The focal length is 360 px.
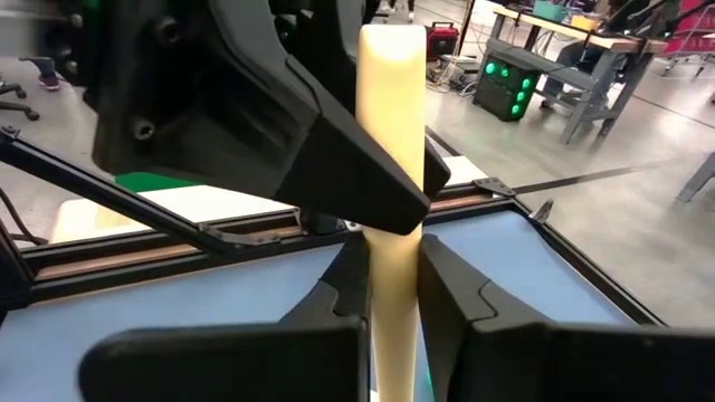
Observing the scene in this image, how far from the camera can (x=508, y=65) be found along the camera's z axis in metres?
3.356

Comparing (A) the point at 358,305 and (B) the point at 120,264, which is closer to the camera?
(A) the point at 358,305

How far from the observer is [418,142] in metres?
0.095

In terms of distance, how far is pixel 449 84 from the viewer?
414.6 centimetres

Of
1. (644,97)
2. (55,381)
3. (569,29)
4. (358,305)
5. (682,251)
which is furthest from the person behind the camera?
(644,97)

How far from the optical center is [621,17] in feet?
9.371

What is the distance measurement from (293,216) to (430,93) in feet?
12.058

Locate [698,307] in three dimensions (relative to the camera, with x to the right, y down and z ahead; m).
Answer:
(1.663, 0.532, 1.745)

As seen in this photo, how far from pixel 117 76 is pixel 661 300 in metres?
2.337

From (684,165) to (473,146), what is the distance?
1.837 m

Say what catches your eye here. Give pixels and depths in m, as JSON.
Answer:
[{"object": "pale cream-yellow utensil", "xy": [390, 144], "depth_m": 0.094}]

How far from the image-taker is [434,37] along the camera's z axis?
4.515m

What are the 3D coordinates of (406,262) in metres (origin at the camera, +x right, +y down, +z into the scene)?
(0.014, 0.018, 0.100)

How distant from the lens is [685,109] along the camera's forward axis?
3.998 metres

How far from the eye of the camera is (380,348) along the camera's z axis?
0.107m

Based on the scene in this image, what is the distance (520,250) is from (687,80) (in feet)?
20.417

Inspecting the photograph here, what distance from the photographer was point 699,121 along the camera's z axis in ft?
12.777

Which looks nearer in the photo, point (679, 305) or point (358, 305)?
point (358, 305)
